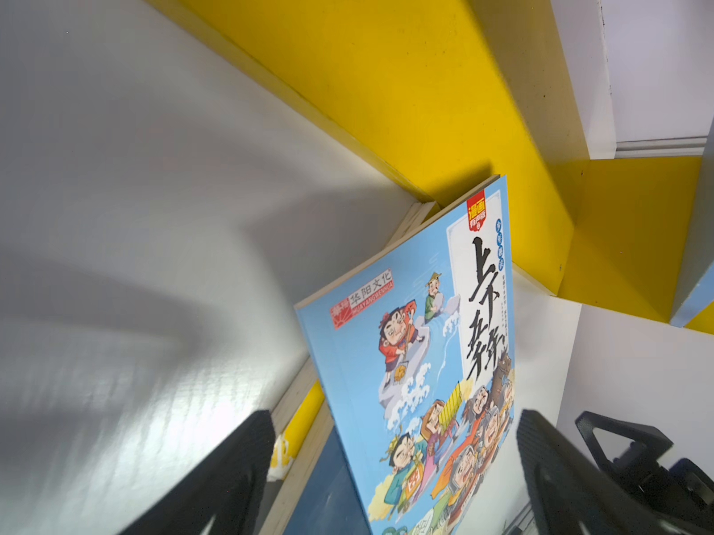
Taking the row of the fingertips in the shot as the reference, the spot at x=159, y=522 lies below it.
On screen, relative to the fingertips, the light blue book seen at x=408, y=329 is higher.
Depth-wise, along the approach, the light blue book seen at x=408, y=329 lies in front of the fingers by 2.2 inches.
